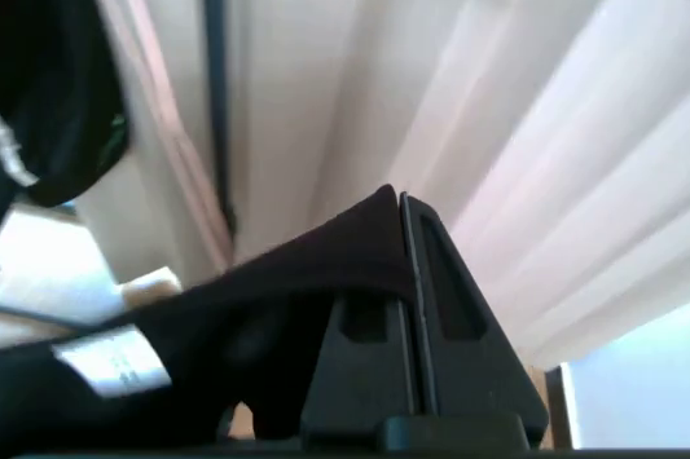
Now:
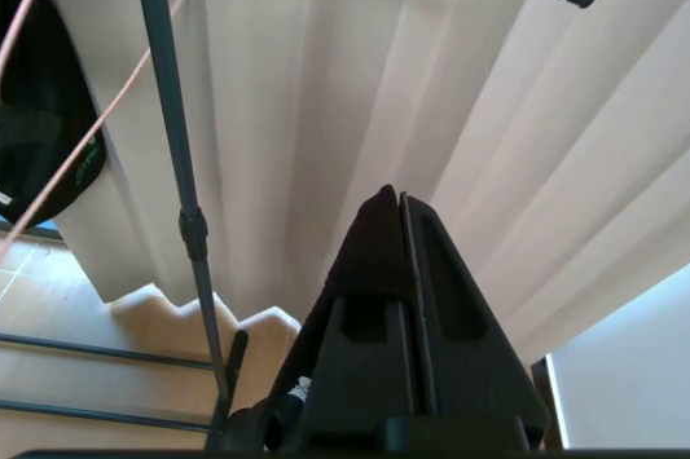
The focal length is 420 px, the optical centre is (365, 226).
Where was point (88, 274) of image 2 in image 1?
[104, 256]
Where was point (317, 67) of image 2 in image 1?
[364, 61]
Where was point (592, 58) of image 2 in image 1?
[659, 69]
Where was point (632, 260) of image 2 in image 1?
[665, 278]
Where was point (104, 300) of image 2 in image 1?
[117, 282]
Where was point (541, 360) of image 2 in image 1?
[556, 367]
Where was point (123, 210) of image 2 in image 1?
[144, 194]
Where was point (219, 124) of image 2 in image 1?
[252, 113]
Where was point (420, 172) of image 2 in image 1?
[454, 179]
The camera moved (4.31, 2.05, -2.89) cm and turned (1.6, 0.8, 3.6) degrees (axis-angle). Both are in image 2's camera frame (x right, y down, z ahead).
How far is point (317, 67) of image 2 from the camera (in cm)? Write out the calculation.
In image 1: (364, 61)
Lens distortion: small
Corrected for the turn = (364, 61) rotated by (-1.6, -0.8, -3.6) degrees = (348, 75)
Shift in x = 348 - 317 = 31 px
Pixels from centre = 348 - 365 = -17 px
Depth = (focal length * move right - pixels from centre * move ahead) / shift = (420 * 4.31 - (-17) * (-2.89)) / 31 = (1810.2 - 49.13) / 31 = 1761.07 / 31 = 56.8 cm
